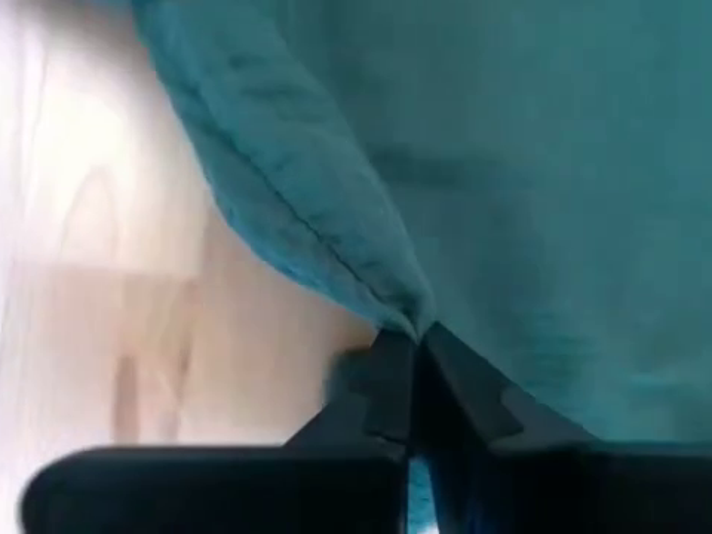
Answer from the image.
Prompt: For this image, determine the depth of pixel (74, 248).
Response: approximately 13.6 centimeters

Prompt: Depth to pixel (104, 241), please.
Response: approximately 13.8 centimeters

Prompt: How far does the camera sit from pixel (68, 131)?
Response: approximately 13.5 centimeters

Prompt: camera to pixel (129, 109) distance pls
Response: approximately 13.9 centimeters

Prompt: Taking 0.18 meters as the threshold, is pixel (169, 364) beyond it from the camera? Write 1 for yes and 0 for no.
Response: 0

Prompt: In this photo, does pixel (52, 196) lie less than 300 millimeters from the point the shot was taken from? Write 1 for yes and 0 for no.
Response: 1

